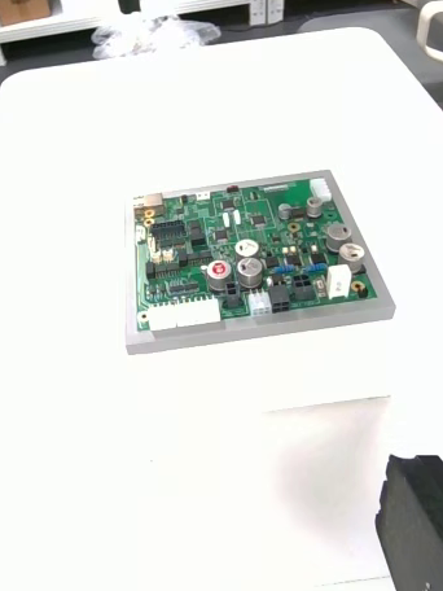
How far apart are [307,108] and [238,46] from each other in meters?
0.283

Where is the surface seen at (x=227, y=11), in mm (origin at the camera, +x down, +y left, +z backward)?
(-1482, -33, -2513)

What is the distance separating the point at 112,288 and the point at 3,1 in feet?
7.536

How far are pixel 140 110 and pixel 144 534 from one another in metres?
0.664

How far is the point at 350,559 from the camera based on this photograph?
0.418 m

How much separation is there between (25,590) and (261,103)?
2.424 feet

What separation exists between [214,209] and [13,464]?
0.974 feet

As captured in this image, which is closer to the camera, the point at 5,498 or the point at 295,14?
the point at 5,498

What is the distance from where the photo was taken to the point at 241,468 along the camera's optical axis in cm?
46.4

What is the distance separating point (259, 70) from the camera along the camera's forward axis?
36.17 inches

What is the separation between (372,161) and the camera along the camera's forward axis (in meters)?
0.723

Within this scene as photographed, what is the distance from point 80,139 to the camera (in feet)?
2.613

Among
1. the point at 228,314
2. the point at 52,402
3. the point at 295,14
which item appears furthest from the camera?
the point at 295,14

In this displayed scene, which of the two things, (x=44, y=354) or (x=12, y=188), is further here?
(x=12, y=188)

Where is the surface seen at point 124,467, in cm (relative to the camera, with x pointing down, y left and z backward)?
(15.3, 8.7, -46.7)

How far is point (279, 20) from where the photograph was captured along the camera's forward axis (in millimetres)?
2397

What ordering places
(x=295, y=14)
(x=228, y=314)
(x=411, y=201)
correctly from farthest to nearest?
(x=295, y=14) → (x=411, y=201) → (x=228, y=314)

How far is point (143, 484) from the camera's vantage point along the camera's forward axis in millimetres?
458

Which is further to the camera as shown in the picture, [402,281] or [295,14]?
[295,14]

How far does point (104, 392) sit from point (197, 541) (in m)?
0.165

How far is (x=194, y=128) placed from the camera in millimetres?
797

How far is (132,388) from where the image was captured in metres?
0.516

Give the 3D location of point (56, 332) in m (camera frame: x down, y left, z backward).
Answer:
(0.041, 0.183, -0.562)
